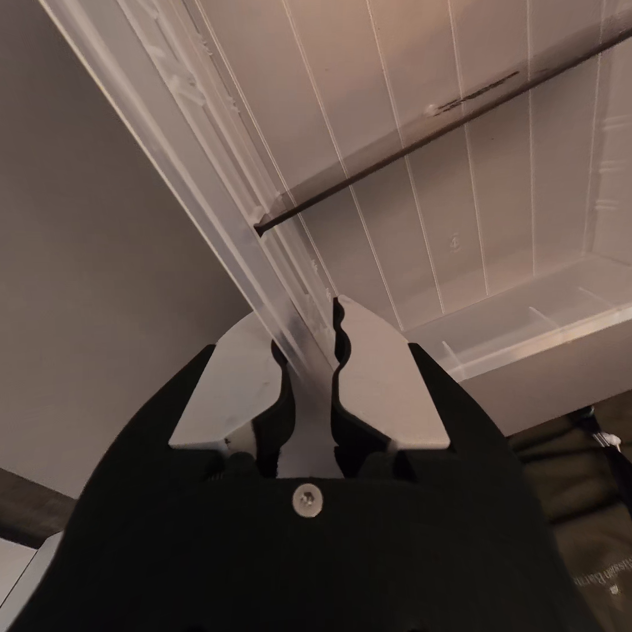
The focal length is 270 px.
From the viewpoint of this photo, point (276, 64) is 12.8 cm away.
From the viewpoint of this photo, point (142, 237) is 16.2 cm away.
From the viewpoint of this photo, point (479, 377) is 24.9 cm away.
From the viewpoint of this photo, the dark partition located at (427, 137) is 14.5 cm away.
